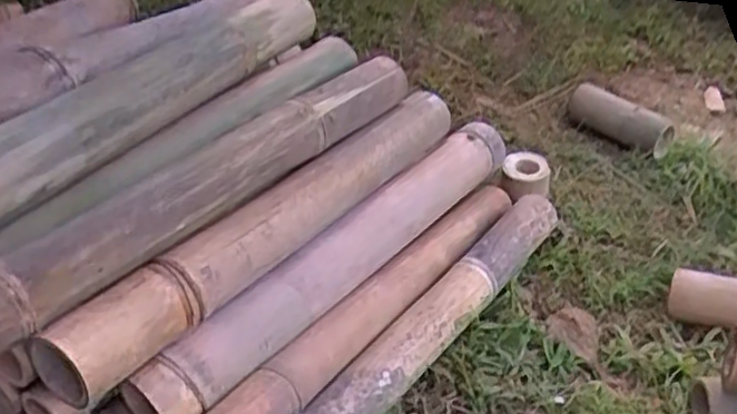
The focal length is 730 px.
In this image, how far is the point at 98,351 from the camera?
0.597m

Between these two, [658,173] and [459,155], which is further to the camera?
[658,173]

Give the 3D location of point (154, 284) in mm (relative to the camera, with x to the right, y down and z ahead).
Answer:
(-189, 68, 644)

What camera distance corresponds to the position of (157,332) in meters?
0.634

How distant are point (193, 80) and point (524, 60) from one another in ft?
3.247

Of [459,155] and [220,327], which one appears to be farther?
[459,155]

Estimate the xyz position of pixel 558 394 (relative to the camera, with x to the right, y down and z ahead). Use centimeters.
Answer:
(21.1, 20.9, 81.2)

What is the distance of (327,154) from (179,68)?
191 mm

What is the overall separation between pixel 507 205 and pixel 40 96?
0.609 m

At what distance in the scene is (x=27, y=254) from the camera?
607 millimetres

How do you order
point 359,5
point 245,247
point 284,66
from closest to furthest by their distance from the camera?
1. point 245,247
2. point 284,66
3. point 359,5

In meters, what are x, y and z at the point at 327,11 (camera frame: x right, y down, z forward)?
(-0.097, -0.467, 1.746)

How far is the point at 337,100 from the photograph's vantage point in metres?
0.870

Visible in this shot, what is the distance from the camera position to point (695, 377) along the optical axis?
813mm

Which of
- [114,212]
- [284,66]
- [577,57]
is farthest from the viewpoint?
[577,57]

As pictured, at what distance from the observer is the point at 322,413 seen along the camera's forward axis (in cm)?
71.0

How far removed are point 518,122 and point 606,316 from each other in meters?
0.504

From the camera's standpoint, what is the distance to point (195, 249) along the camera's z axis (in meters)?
0.692

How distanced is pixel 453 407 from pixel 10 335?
0.451 m

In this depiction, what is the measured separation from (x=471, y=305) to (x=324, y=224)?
0.198 meters

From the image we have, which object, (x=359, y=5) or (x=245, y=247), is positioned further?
(x=359, y=5)

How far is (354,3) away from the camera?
1.810 m

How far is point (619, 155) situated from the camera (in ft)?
4.070
